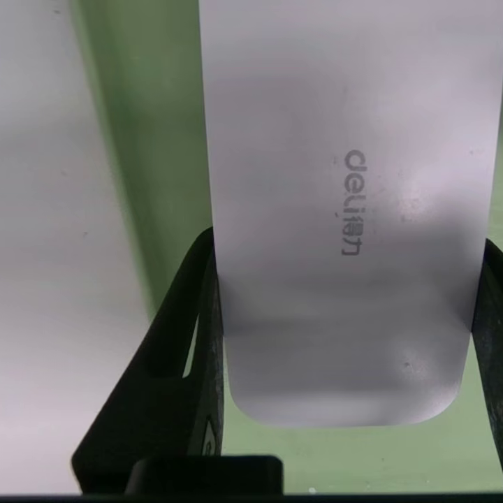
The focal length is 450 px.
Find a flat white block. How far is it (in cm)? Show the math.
Pixel: (349, 105)
Edge pixels: (212, 213), (488, 213)
Span in the image = 488 − 212 = 276 px
True span ≈ 6.6 cm
Depth = focal length × true span / span in the image = 450 × 6.6 / 276 = 10.8 cm
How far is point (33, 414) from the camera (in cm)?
16.3
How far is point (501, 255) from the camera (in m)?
0.11
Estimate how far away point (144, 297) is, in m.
0.15
